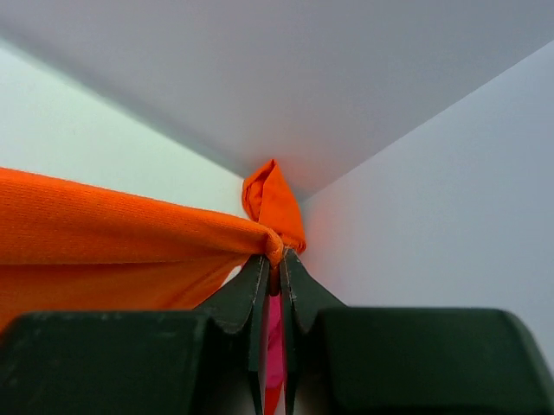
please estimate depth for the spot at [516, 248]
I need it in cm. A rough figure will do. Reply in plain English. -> From the viewpoint of this photo, the spot at [516, 248] is 39 cm away.
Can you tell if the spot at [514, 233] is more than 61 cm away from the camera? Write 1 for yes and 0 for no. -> 0
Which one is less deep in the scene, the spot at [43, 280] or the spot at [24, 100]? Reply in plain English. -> The spot at [43, 280] and the spot at [24, 100] differ in depth, and the closer of them is the spot at [43, 280].
